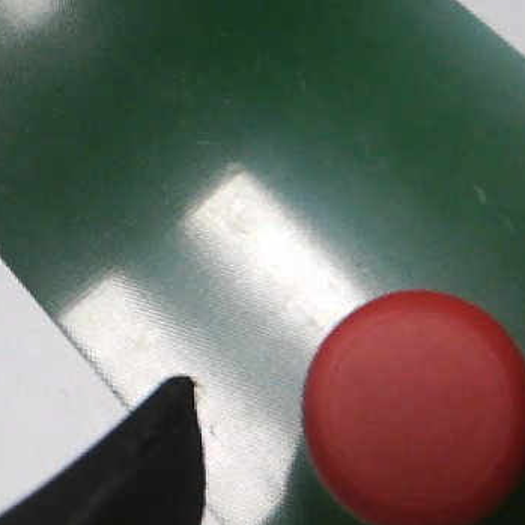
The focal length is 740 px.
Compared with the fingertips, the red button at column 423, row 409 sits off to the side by 0.5 centimeters to the right.
